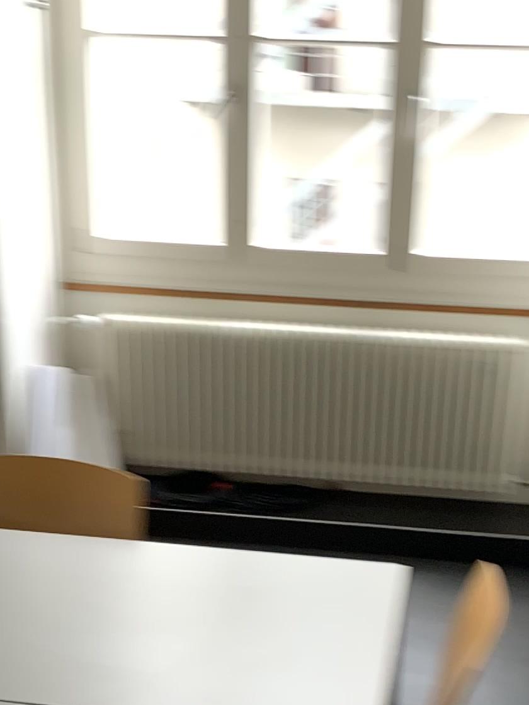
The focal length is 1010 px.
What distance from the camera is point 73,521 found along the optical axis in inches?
89.0

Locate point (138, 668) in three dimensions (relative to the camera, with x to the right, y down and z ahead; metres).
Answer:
(-0.20, 0.50, 1.59)

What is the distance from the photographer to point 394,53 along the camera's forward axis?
3.67 metres

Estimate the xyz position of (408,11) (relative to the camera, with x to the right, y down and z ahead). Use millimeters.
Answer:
(510, -1198, 3633)

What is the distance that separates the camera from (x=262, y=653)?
164 cm

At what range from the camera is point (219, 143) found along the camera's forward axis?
12.6 ft

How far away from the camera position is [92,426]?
385 centimetres

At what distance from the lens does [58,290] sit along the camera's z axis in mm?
3766

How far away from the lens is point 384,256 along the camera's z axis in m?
3.83

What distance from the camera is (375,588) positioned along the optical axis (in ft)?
6.10

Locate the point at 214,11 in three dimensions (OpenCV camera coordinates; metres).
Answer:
(-0.17, -1.21, 3.71)

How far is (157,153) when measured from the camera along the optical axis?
393cm

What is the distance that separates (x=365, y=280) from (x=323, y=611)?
2226 mm

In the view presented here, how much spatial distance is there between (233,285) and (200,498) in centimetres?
85

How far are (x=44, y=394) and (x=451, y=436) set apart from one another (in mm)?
1521
